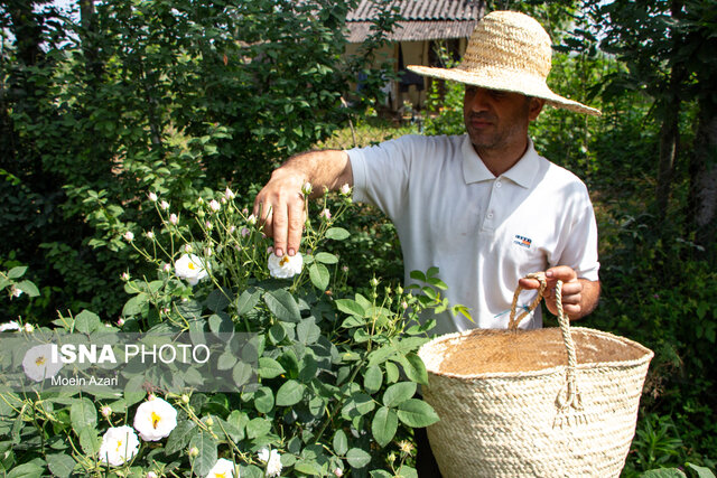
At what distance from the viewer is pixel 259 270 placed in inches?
47.2

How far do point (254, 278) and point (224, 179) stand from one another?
6.20ft

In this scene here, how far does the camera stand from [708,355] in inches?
110

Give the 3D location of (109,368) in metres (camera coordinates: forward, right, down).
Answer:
(1.05, -0.51, 0.26)

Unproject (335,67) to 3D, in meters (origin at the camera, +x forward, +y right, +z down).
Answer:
(3.02, -0.13, -1.00)

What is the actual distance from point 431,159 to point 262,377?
1.08 metres

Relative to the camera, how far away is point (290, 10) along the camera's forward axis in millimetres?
2857

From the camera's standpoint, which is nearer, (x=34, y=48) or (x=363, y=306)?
(x=363, y=306)

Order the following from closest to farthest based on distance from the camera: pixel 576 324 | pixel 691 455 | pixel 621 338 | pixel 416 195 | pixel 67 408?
1. pixel 67 408
2. pixel 621 338
3. pixel 416 195
4. pixel 691 455
5. pixel 576 324

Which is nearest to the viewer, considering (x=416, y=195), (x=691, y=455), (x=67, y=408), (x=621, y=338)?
(x=67, y=408)

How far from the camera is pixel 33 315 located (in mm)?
3227

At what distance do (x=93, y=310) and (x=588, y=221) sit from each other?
2677 millimetres

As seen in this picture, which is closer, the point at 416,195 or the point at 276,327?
the point at 276,327

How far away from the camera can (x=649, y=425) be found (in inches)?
103

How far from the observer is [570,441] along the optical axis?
3.84 feet

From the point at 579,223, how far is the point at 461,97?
11.3 feet

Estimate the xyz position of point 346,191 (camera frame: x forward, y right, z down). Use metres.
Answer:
(1.27, -0.03, -0.12)

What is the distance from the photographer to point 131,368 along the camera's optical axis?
3.38 ft

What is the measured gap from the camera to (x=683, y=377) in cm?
286

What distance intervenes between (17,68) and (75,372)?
288 cm

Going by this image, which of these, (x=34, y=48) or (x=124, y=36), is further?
(x=34, y=48)

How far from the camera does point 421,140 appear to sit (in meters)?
1.90

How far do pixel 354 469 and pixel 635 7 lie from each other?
8.61 ft
